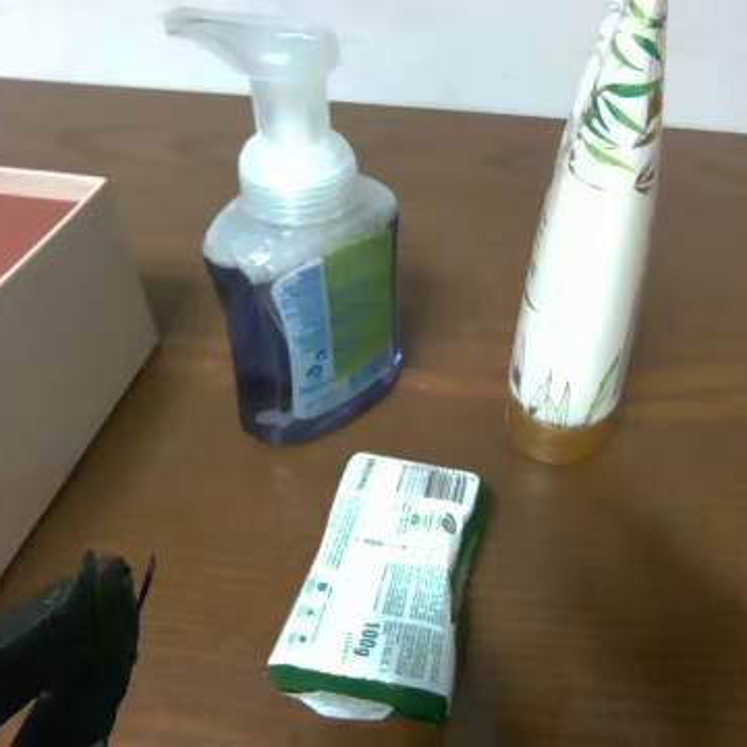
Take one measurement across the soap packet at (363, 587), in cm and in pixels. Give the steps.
Real size ≈ 4.9 cm
Edges: (308, 578), (457, 604)
Apparent size = √((457 − 308)² + (604 − 578)²) = 151 px
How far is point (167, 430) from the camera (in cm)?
30.2
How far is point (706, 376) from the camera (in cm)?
34.3
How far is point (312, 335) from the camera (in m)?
0.264
